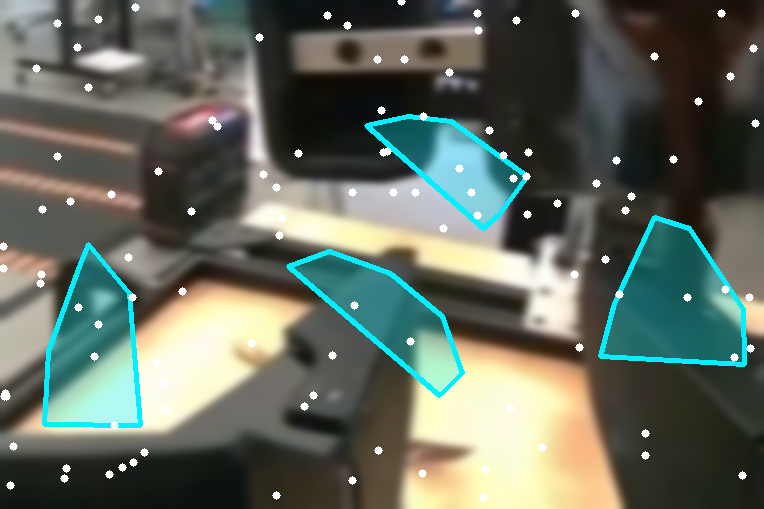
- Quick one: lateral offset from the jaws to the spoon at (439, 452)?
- Left by 0.7 in.
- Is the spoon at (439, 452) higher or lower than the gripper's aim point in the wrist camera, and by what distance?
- Down by 10.7 in.
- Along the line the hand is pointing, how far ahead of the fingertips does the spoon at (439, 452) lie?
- Around 10.9 in.
